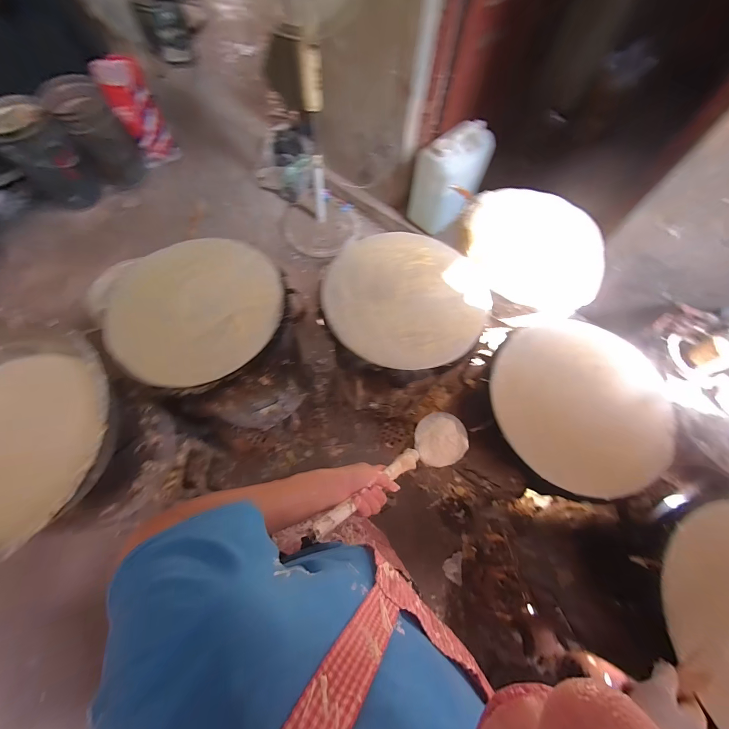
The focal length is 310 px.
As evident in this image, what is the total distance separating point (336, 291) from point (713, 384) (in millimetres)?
898

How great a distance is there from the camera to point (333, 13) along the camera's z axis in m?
1.19

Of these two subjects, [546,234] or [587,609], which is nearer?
[587,609]

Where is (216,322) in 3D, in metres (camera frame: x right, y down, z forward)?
(-0.327, -0.093, 0.696)

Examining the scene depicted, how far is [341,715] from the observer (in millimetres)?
149

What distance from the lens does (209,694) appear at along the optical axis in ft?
0.43

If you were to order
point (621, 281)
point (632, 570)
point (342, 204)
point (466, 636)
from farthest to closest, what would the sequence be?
point (342, 204), point (621, 281), point (466, 636), point (632, 570)

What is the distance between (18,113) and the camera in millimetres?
1531

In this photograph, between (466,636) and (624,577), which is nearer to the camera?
(624,577)

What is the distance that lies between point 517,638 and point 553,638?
10.1cm

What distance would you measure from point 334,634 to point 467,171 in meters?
1.80

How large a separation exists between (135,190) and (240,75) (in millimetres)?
1002

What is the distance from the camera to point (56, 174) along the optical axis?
1.70m

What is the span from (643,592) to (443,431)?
458mm

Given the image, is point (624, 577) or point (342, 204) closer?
point (624, 577)

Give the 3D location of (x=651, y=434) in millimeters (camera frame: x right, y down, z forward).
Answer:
(604, 146, 661)

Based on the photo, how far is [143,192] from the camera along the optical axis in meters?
2.06

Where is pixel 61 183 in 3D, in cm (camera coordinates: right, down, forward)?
(-167.1, -99.5, 173.5)

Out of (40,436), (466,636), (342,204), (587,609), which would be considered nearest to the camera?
(587,609)

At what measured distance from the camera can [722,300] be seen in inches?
46.05

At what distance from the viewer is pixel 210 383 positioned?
26.31 inches

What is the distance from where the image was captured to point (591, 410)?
2.204 feet

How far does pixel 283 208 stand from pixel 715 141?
1788mm
